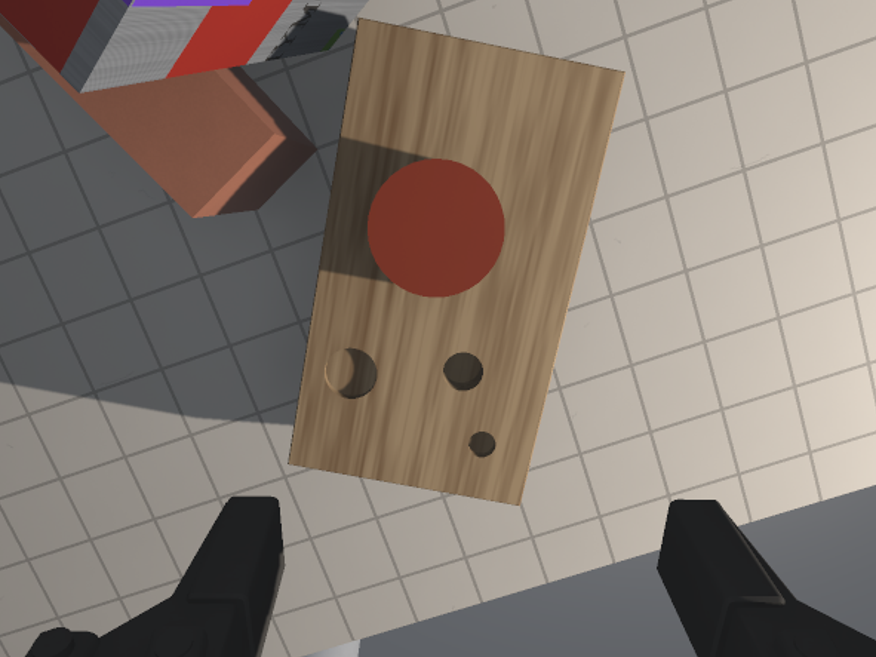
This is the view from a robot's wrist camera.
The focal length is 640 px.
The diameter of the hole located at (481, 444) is 1 cm.
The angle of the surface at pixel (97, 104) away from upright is 90°.
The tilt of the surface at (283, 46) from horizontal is 90°.
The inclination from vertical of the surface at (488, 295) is 90°.
